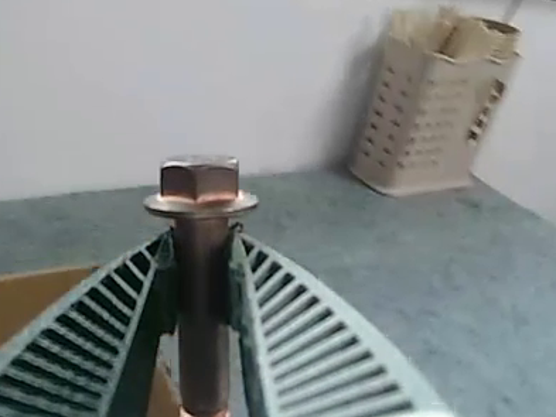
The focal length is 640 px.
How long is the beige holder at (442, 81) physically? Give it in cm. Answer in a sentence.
My estimate is 19.6 centimeters.
